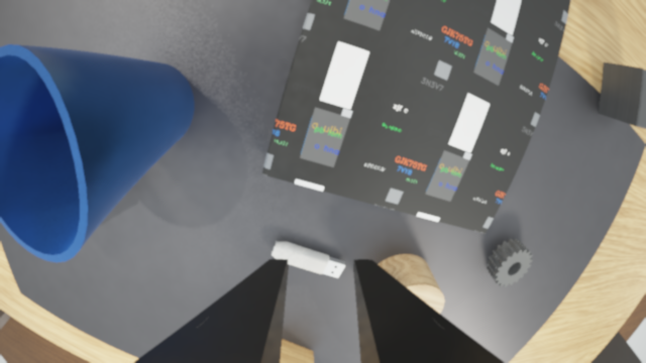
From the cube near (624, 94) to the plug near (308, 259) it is 10.2 inches.
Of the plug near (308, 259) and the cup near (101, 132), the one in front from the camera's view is the cup.
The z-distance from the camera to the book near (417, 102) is 5.2 inches.
